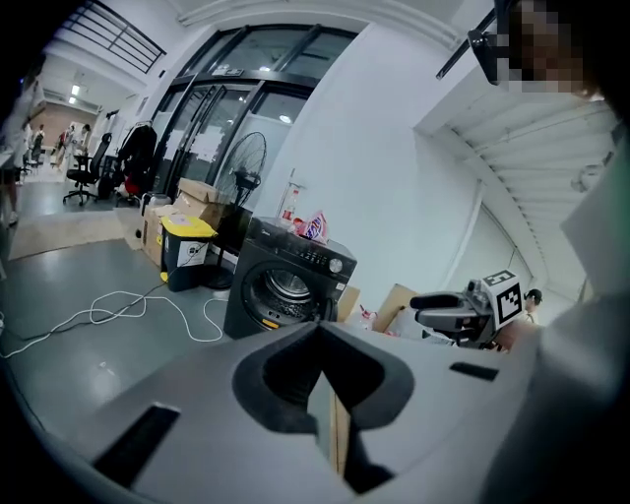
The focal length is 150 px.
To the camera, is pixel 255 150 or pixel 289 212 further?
pixel 255 150

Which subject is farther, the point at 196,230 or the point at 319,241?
the point at 196,230

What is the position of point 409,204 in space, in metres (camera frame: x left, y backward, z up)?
(-0.975, -1.374, 0.495)

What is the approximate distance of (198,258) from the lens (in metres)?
1.031

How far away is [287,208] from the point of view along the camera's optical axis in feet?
2.998

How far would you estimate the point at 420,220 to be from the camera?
1394 mm

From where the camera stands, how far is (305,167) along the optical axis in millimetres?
1369

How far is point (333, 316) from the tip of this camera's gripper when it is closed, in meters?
0.411

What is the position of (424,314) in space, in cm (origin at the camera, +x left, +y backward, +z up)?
(-17.7, -20.0, -10.4)

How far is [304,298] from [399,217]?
48.76 inches

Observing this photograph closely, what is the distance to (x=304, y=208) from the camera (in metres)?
1.443

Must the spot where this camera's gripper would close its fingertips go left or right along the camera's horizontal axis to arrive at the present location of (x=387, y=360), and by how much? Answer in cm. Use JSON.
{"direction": "right", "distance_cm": 2.6}

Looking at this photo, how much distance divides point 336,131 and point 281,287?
1.643 metres

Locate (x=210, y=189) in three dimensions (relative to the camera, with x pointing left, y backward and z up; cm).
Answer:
(113.2, -132.1, 66.2)

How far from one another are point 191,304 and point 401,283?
204.7 cm

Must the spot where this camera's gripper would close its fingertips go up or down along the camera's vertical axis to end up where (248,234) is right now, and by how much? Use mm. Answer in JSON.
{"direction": "up", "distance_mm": 141}

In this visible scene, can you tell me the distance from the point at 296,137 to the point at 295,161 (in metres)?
0.285

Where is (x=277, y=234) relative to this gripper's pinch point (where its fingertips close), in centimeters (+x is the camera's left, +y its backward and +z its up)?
(20.4, -61.6, 13.6)

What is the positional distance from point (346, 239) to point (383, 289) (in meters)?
0.720

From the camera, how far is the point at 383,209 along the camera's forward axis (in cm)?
140.1

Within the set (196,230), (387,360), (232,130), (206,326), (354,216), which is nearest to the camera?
(387,360)

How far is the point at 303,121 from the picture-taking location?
127.5 centimetres

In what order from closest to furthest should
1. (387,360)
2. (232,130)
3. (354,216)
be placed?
1. (387,360)
2. (354,216)
3. (232,130)

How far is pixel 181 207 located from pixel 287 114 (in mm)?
1797

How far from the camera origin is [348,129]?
1.268m

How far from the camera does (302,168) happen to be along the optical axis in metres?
1.373

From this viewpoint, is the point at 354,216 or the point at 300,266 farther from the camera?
the point at 354,216
